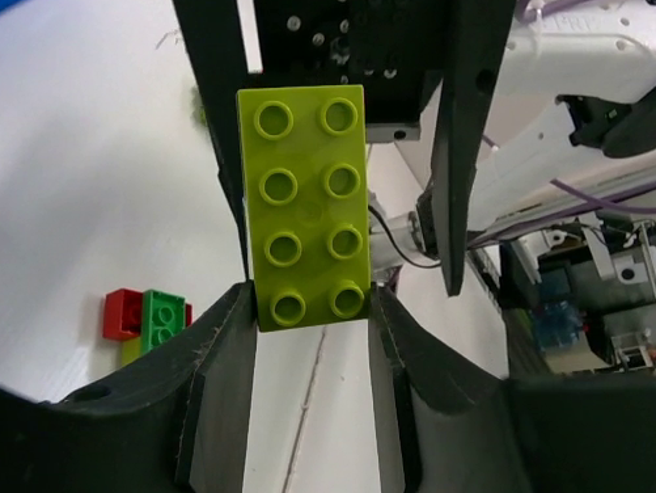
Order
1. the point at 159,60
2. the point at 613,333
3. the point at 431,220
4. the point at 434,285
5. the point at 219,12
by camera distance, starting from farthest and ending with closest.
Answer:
1. the point at 613,333
2. the point at 434,285
3. the point at 431,220
4. the point at 159,60
5. the point at 219,12

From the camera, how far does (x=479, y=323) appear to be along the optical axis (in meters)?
1.072

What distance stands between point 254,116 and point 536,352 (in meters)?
5.222

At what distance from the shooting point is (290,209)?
0.130 m

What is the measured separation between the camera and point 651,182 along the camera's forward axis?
2.682ft

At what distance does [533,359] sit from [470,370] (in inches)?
197.71

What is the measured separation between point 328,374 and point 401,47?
41.6 cm

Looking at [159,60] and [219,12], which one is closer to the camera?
[219,12]

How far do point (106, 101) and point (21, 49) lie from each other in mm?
69

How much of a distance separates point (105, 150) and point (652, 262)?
33.66 inches

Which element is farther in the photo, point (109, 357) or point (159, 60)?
point (159, 60)

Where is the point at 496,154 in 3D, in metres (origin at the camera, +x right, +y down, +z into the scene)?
(0.183, -0.100, 0.550)

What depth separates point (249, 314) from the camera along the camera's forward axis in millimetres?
132

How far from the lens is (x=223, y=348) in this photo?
10.1 cm

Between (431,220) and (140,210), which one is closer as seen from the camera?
(140,210)

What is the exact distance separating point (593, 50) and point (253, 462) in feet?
1.344

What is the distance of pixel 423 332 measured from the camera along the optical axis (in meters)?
0.105

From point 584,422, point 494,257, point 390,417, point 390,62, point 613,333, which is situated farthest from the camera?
point 613,333

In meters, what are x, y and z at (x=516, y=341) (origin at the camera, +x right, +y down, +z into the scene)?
(1.611, 0.809, 4.367)

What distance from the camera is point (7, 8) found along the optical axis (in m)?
0.368

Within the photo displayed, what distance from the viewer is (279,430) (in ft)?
1.559

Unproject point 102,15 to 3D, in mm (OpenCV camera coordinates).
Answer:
(-198, -203, 444)

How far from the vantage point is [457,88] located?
7.54 inches
